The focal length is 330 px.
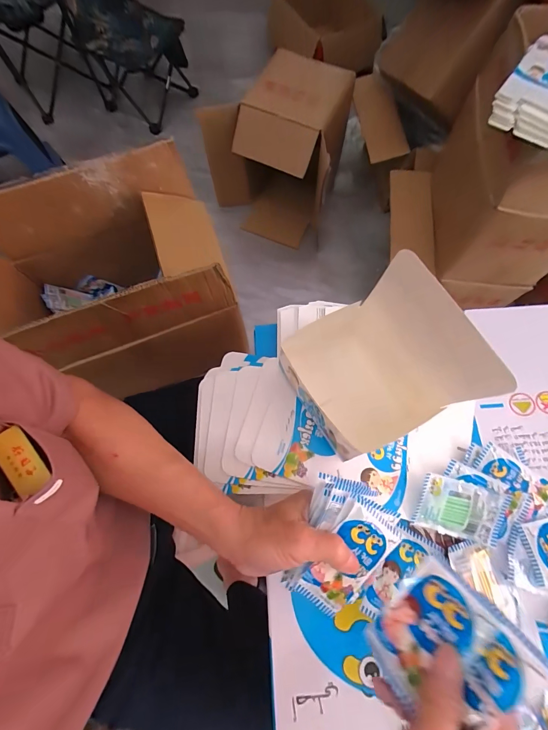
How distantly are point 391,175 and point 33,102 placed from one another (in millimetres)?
1457

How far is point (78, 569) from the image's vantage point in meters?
0.272

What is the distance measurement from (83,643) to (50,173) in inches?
25.47

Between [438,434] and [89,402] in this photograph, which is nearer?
[89,402]

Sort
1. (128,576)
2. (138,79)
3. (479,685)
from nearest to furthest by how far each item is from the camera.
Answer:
1. (479,685)
2. (128,576)
3. (138,79)

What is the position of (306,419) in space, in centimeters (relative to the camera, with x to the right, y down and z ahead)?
(4.1, 6.8, 41.2)

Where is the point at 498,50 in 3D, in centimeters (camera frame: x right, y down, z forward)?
(46.4, -65.0, 68.3)

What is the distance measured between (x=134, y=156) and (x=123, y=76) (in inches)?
38.34

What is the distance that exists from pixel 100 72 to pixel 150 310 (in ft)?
4.390

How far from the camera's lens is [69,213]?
0.571 meters

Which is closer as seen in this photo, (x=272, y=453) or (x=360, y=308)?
(x=360, y=308)

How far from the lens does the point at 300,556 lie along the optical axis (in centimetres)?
28.5

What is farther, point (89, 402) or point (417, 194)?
point (417, 194)

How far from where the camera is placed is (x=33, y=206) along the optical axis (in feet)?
1.836

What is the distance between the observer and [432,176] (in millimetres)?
1031

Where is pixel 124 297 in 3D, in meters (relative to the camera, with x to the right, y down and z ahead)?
(-0.218, -0.098, 0.481)

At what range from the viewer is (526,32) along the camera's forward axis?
2.136ft

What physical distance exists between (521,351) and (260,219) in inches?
42.47

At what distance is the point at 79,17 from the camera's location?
1.133 meters

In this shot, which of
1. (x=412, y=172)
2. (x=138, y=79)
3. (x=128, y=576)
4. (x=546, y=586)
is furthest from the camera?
(x=138, y=79)

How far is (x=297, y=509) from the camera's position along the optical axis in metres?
0.320

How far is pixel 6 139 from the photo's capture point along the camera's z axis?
3.358 feet

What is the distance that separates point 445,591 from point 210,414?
0.974 feet
